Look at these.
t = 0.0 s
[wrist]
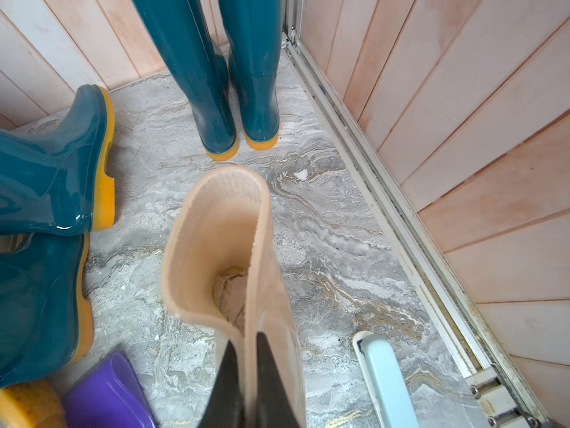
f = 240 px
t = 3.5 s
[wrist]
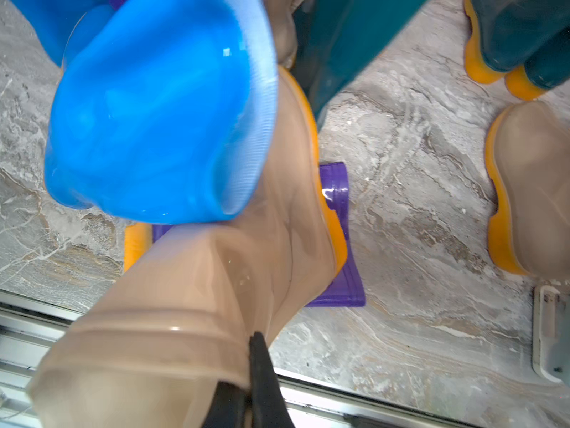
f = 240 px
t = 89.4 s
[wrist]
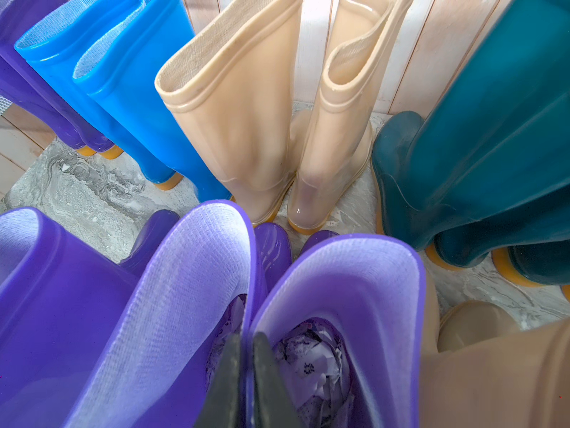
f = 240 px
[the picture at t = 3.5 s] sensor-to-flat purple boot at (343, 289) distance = 0.302 m.
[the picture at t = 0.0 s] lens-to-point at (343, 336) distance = 0.319 m.
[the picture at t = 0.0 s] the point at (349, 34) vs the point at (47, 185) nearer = The point at (47, 185).
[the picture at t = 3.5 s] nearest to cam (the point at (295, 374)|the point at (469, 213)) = The point at (295, 374).
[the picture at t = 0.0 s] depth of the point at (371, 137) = 0.457 m.
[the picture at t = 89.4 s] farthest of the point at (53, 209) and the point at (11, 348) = The point at (53, 209).
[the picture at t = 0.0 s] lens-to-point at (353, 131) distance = 0.458 m.
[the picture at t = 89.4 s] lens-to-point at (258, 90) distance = 0.231 m.
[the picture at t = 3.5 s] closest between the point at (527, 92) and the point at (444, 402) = The point at (444, 402).
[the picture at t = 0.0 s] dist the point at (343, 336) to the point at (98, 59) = 0.611 m.
